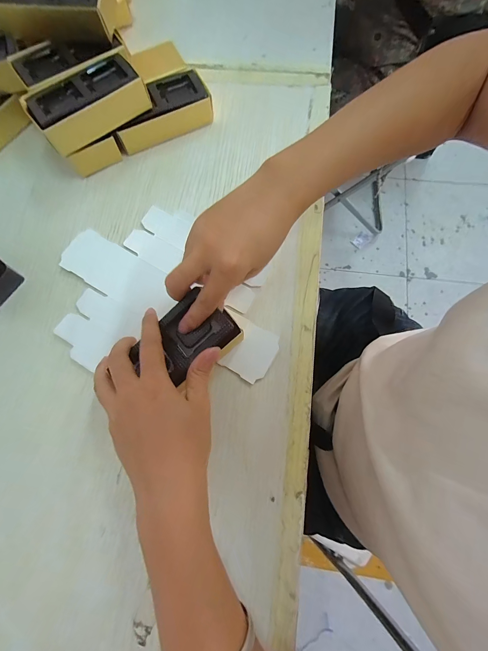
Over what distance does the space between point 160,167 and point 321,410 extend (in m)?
0.37

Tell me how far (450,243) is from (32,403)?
53.24 inches

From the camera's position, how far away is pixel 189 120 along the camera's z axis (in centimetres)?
33.8

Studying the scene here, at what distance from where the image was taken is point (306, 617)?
802 mm

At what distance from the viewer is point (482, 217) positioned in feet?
3.77

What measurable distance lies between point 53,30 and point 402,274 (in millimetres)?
1120

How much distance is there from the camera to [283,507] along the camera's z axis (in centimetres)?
23.9

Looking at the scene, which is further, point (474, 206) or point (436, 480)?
point (474, 206)

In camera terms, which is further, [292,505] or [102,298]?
[102,298]

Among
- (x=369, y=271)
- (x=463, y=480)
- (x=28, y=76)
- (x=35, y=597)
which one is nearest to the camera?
(x=463, y=480)

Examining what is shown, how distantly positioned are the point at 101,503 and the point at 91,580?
0.06 m

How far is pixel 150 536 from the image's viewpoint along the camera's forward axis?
172mm

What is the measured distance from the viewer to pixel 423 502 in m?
0.19

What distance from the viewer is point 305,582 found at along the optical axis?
829mm

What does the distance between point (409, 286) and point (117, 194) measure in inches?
41.75

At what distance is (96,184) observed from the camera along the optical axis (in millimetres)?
330

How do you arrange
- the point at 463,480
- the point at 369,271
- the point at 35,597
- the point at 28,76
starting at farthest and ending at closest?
1. the point at 369,271
2. the point at 28,76
3. the point at 35,597
4. the point at 463,480

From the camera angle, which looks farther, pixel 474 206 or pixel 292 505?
pixel 474 206

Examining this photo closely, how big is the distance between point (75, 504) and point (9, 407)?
0.12 metres

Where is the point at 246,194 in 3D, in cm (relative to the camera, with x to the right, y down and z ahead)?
(0.2, -10.0, 21.2)

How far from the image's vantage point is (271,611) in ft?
0.73

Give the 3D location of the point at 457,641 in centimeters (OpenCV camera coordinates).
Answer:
(11.4, 16.9, 14.9)

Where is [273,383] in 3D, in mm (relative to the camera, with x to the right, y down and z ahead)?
(28, 55, 266)
